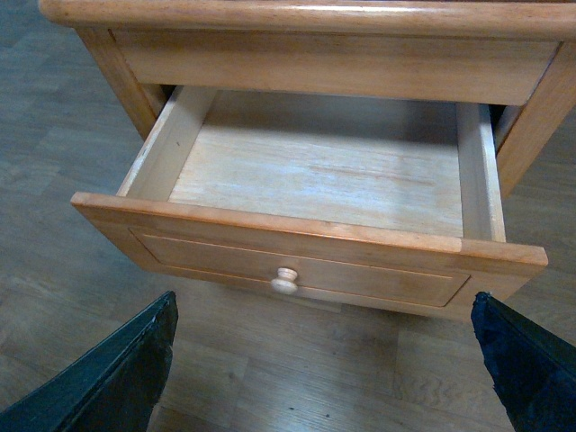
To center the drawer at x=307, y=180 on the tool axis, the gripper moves 1.3 cm right and 10.3 cm down.
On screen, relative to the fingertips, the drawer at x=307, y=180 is higher.
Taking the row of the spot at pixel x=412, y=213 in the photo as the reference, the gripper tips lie below it.
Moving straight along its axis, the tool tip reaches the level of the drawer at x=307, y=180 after 31.7 cm.
